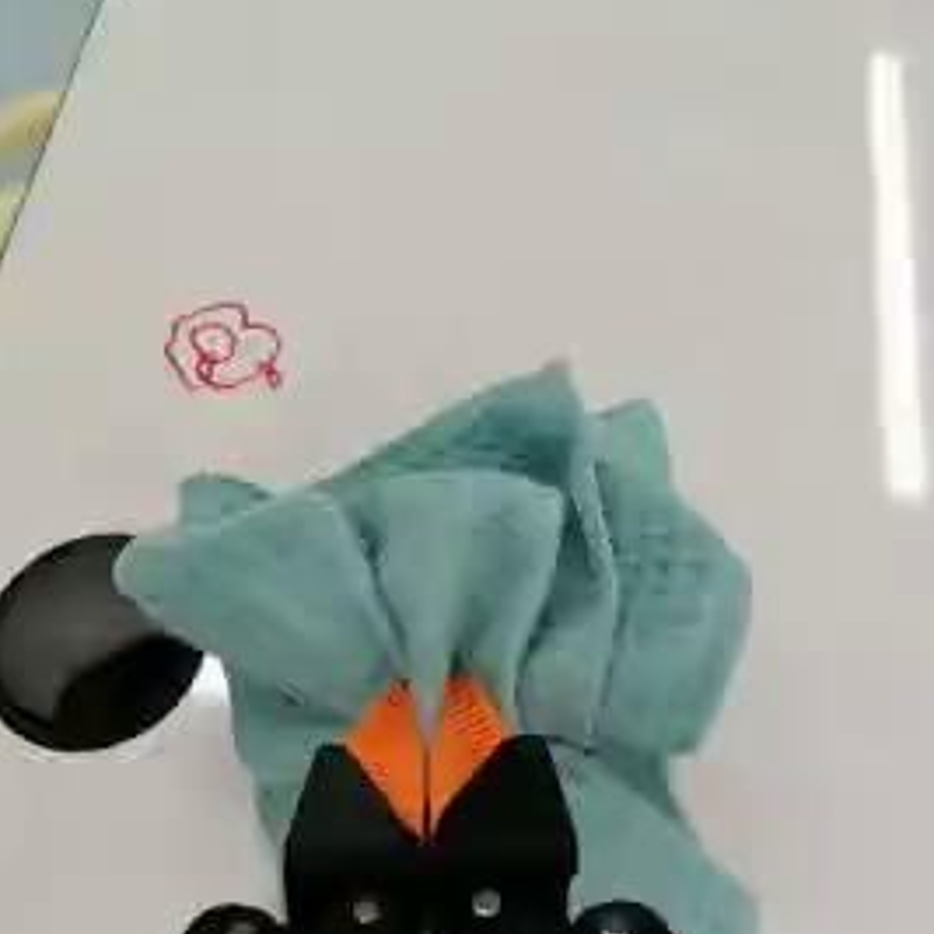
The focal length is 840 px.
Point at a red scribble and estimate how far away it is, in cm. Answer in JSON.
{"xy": [222, 348], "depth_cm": 38.3}
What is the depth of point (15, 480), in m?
0.357
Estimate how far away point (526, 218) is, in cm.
41.0
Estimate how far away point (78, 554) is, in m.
0.343
